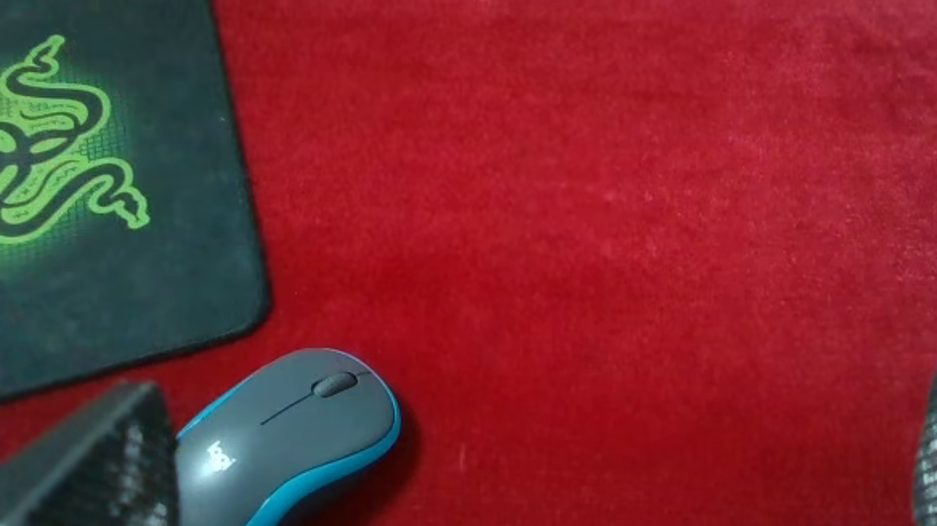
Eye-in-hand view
gripper advance needed to reach the mouse	0.193m.
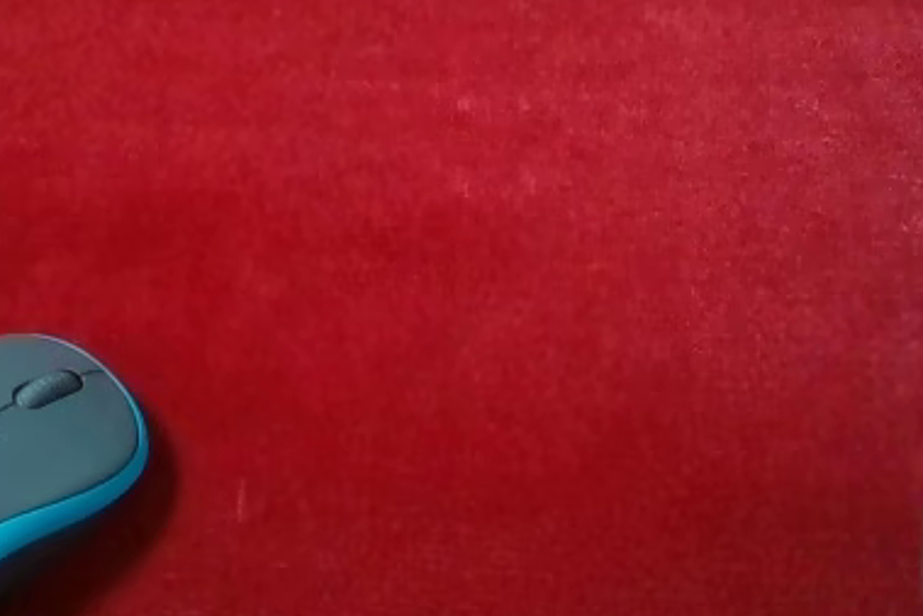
gripper advance needed to reach the mouse	0.200m.
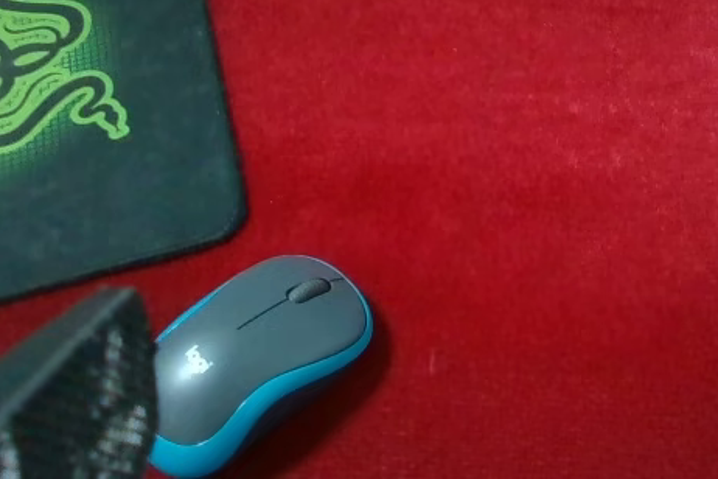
gripper advance needed to reach the mouse	0.194m.
